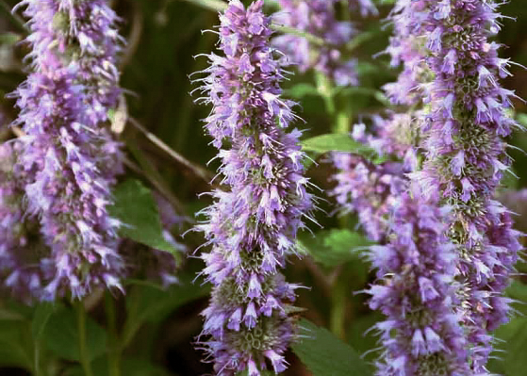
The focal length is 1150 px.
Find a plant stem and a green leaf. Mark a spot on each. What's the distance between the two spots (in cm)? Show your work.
Plant stem: pixel (338, 308), depth ≈ 38.3 cm
Green leaf: pixel (157, 302), depth ≈ 37.3 cm
Difference in the image plane ≈ 5.9 cm
Depth difference = 38.3 − 37.3 = 1.0 cm
Distance = √(difference in the image plane² + depth difference²) = √(5.9² + 1.0²) = 6.0 cm
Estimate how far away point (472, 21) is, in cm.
28.1
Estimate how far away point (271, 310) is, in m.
0.276
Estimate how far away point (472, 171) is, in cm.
28.2
